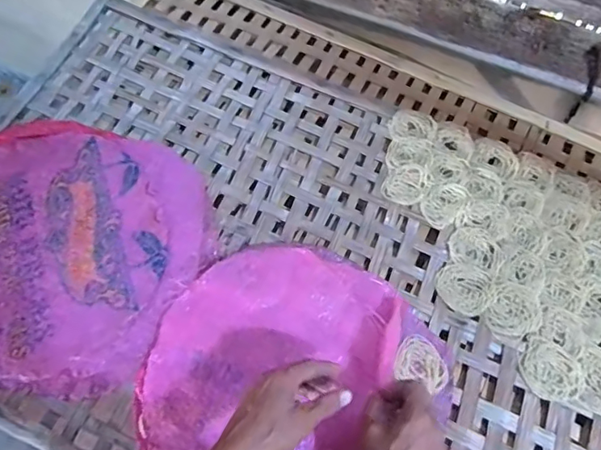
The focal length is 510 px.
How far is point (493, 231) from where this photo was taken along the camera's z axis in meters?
0.713

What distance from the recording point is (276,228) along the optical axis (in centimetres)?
73.9

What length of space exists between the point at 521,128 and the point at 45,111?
750mm

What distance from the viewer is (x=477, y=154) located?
2.475 ft

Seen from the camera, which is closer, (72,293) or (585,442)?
(585,442)

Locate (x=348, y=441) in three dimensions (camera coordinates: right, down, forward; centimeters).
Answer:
(5.7, 24.2, 59.1)

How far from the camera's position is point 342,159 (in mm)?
777

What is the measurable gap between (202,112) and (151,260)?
256 mm

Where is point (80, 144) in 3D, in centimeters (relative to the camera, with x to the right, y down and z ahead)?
(-32.3, -12.2, 77.4)

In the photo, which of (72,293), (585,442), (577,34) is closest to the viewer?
(585,442)

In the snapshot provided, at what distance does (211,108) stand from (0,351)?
43.5 centimetres

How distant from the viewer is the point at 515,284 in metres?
0.681

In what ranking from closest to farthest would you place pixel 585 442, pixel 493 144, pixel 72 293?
1. pixel 585 442
2. pixel 72 293
3. pixel 493 144

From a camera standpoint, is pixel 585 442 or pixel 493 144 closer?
pixel 585 442

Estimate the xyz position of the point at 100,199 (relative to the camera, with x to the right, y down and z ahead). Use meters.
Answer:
(-0.280, -0.039, 0.745)

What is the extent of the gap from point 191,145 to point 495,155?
0.467 meters

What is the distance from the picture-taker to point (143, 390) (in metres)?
0.635

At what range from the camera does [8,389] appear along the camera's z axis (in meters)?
0.646

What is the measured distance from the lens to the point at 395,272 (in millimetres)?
704

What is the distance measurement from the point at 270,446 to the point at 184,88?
1.889 ft

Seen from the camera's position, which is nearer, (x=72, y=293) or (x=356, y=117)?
(x=72, y=293)

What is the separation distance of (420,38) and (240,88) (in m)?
0.328

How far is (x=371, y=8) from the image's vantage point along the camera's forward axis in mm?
886
